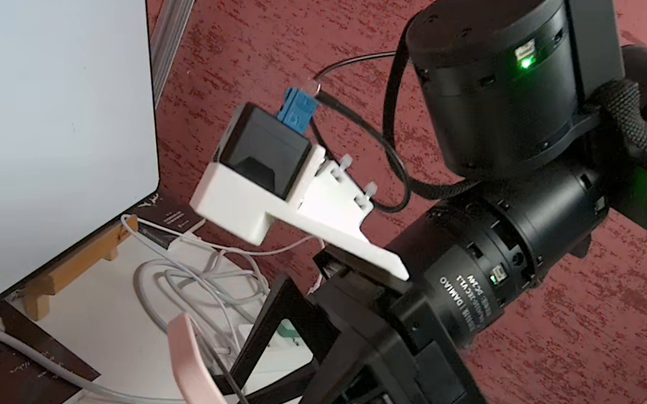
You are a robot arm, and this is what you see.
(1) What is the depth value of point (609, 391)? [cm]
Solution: I'd estimate 72.7 cm.
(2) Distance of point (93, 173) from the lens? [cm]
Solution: Roughly 55.1 cm from the viewpoint.
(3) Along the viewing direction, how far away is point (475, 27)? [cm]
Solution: I'd say 19.1 cm.
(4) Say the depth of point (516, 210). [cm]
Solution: Estimated at 21.7 cm.
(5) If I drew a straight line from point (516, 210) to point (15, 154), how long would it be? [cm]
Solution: The distance is about 40.8 cm.
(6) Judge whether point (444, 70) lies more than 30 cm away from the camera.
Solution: no
